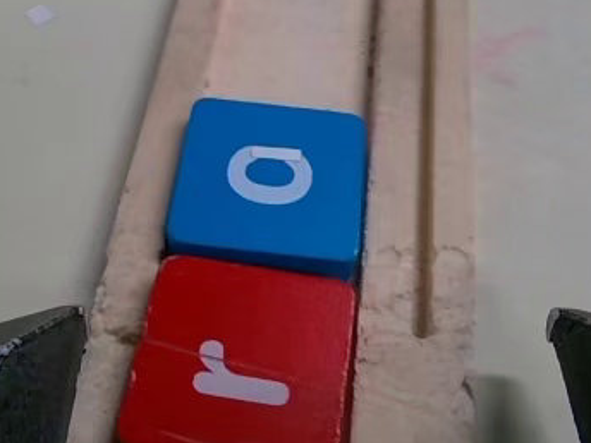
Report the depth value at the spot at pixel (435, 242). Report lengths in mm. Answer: Around 112 millimetres
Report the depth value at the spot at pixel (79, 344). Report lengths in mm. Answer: Around 92 millimetres
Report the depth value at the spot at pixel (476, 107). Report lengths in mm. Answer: Around 130 millimetres
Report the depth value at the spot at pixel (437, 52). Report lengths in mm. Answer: Around 136 millimetres
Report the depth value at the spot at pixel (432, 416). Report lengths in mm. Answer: Around 96 millimetres
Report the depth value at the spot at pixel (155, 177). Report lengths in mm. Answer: Around 113 millimetres
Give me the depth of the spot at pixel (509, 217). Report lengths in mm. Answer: Around 117 millimetres
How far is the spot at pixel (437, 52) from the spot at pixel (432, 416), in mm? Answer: Around 73 millimetres
